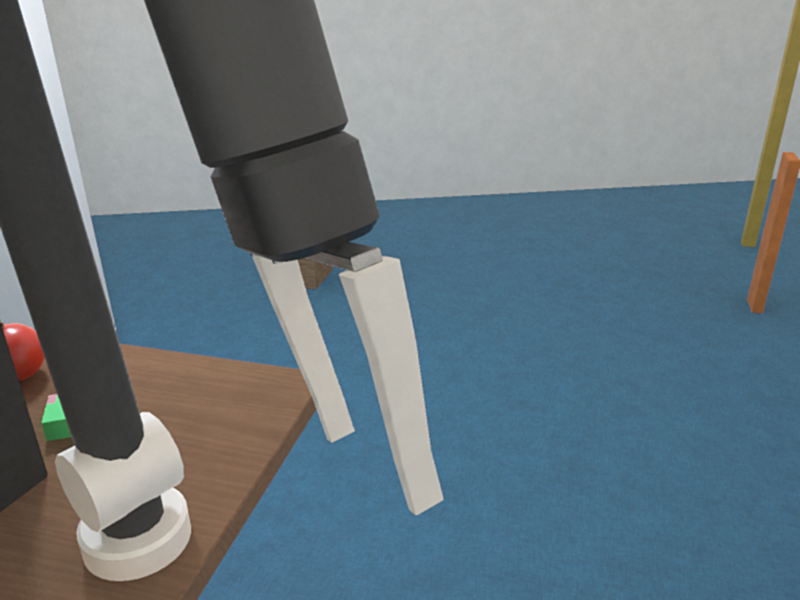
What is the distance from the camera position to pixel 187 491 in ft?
2.533

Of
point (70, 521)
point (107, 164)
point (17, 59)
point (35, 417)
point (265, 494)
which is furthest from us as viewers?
point (107, 164)

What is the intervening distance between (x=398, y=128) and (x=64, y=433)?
2960mm

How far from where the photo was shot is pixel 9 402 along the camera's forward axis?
732mm

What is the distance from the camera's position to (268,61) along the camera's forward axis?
0.910 feet

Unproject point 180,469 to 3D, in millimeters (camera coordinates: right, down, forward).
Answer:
(-209, 161, 669)

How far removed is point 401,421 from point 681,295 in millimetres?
2660

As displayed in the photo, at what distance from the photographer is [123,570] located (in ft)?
2.147

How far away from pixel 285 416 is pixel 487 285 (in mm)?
2003

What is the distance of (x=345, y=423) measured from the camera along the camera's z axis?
16.14 inches

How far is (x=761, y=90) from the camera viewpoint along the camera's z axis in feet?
12.315

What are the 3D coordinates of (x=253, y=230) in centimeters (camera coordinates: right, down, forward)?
(-6.2, -2.9, 29.8)

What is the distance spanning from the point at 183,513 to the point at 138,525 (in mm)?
46

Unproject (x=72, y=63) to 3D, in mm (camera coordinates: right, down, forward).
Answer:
(-1520, -1098, 3264)

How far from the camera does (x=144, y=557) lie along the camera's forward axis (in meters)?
0.655

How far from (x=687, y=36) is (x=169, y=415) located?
3.528 meters

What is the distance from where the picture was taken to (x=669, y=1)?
3483 mm

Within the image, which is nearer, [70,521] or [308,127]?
[308,127]

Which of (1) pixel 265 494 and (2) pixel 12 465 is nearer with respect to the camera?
(2) pixel 12 465

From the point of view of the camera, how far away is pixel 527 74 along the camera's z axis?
3.556 m

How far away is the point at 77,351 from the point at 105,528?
0.617 feet

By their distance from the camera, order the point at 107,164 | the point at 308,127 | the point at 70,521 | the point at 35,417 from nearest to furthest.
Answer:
1. the point at 308,127
2. the point at 70,521
3. the point at 35,417
4. the point at 107,164
